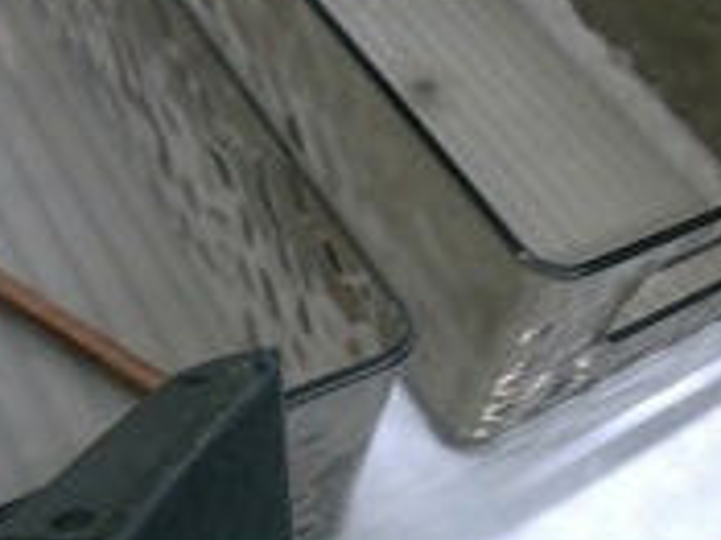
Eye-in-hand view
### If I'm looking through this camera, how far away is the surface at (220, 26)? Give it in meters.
0.263 m

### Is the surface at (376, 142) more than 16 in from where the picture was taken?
no

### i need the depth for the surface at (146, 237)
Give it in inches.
10.4 in

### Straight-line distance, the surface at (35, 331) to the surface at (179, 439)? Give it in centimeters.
16.8 cm

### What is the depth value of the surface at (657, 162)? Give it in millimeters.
326 mm

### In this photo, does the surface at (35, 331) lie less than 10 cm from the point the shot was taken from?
no

